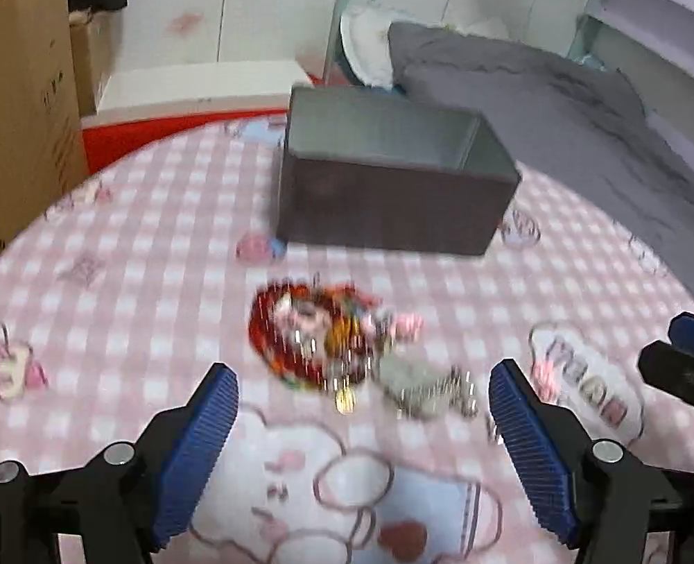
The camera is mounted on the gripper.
Q1. Say the depth of point <630, 21>. Use a full sentence.
A1. The range from the camera to point <630, 21> is 49.4 inches.

Q2. Which is the more faraway one, point <288, 461> or the pink checked tablecloth located at <153, 259>? Use a full sentence.
A2. Ranking point <288, 461> and the pink checked tablecloth located at <153, 259> by depth, the farther comes out as the pink checked tablecloth located at <153, 259>.

Q3. For point <197, 39> and the dark open box located at <389, 183>, which is farther from the camera? Use a full sentence.
A3. Ranking point <197, 39> and the dark open box located at <389, 183> by depth, the farther comes out as point <197, 39>.

Q4. At what distance from the camera does point <75, 458> appear? Use a full sentence.
A4. In this image, the depth of point <75, 458> is roughly 6.0 inches.

Q5. What's the depth to point <56, 61>? Use a full sentence.
A5. In this image, the depth of point <56, 61> is roughly 24.5 inches.

Q6. Find the distance between point <168, 320> and the camera. Use a full sentence.
A6. The distance from the camera to point <168, 320> is 8.3 inches.

Q7. Depth estimate for point <50, 231>, please. Use a full sentence.
A7. Point <50, 231> is at a depth of 9.2 inches.

